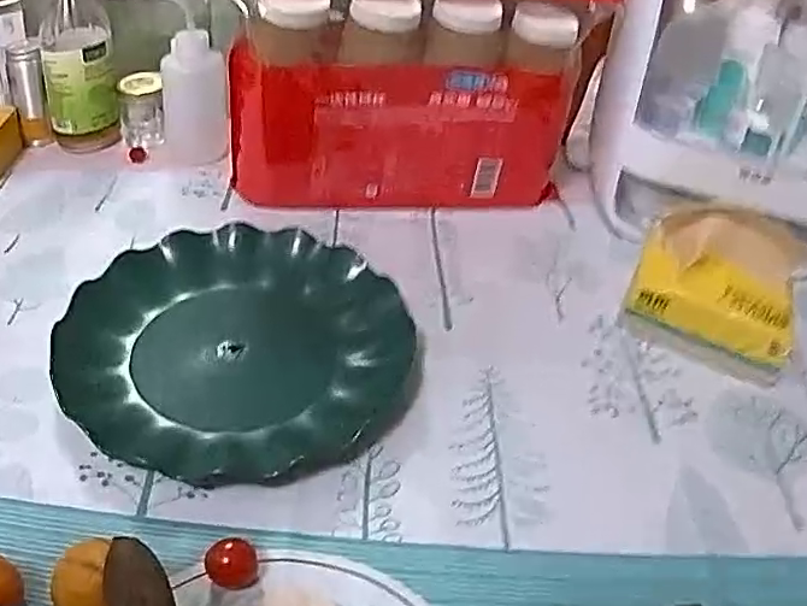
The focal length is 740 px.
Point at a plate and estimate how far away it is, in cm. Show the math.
Location: (141, 395)
Opposite edges: (49, 363), (423, 347)
Apparent size = sqrt((423 - 49)^2 + (363 - 347)^2) = 374 px
Physical size: about 24.5 cm
Depth = focal length * physical size / apparent size = 740 * 24.5 / 374 = 48.5 cm
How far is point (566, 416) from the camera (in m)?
0.48
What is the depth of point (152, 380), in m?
0.48
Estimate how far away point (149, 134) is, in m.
0.70
